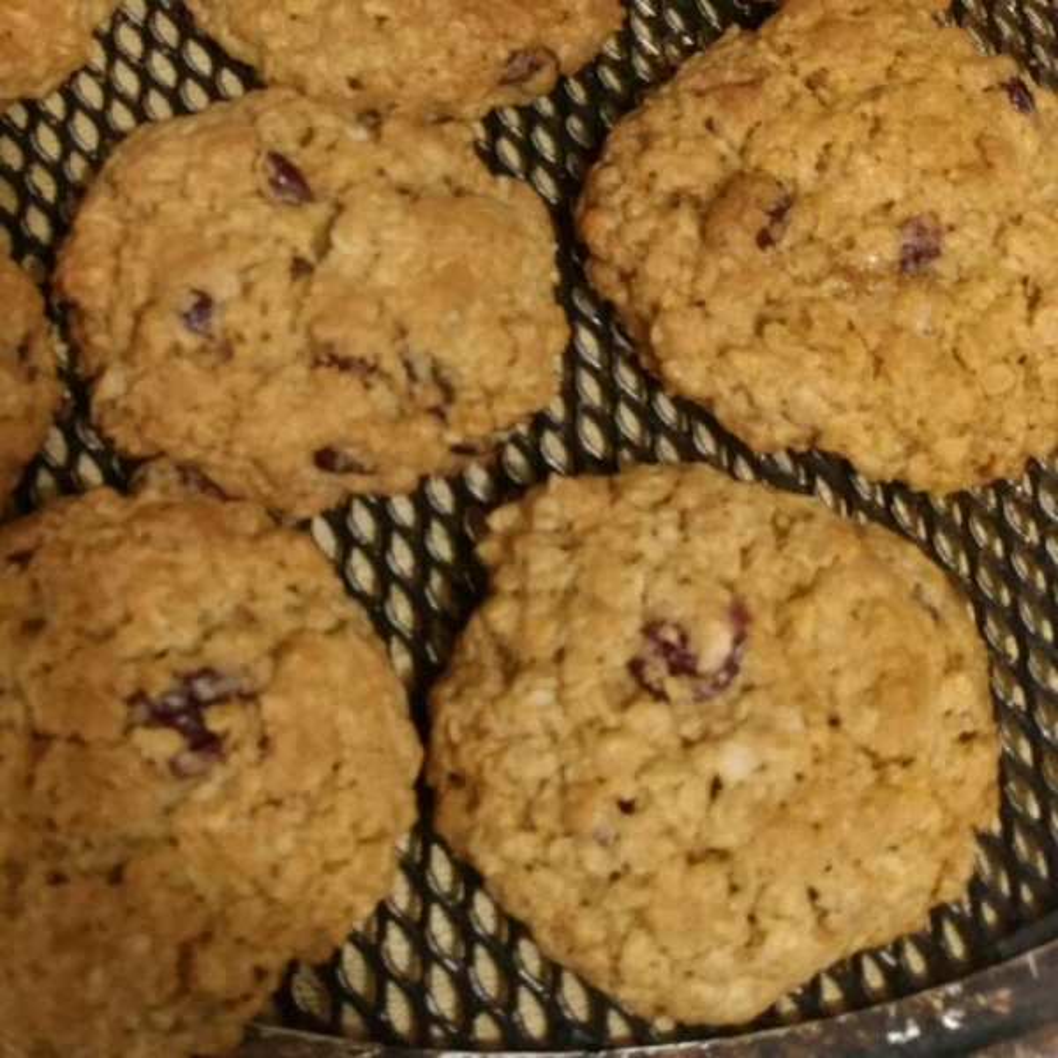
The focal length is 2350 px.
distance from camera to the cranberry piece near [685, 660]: 30 cm
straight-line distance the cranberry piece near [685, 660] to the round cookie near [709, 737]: 1 cm
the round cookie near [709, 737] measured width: 7 cm
